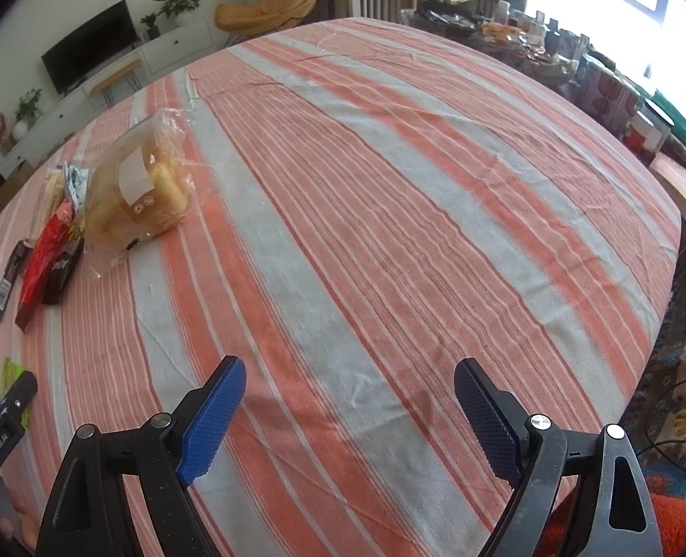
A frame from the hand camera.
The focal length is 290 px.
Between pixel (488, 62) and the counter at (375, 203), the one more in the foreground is the counter at (375, 203).
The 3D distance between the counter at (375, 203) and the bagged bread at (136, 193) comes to 6 inches.
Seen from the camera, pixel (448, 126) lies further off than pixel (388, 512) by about 5 inches.
